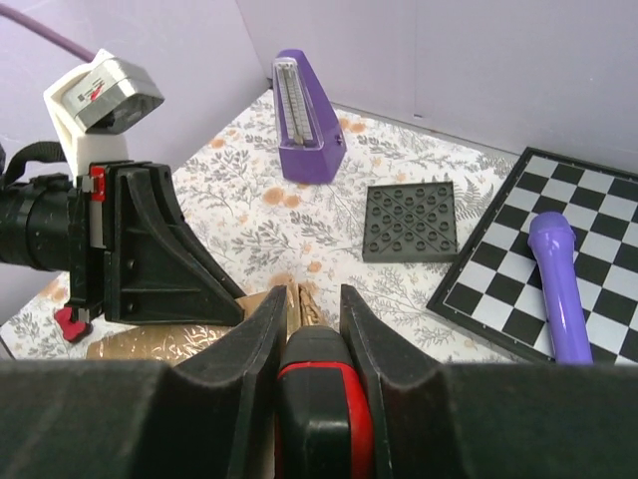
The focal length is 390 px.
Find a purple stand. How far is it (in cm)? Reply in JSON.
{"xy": [313, 164], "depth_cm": 64.7}
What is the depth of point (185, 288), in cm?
25.5
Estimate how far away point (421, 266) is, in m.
0.538
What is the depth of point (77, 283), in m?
0.233
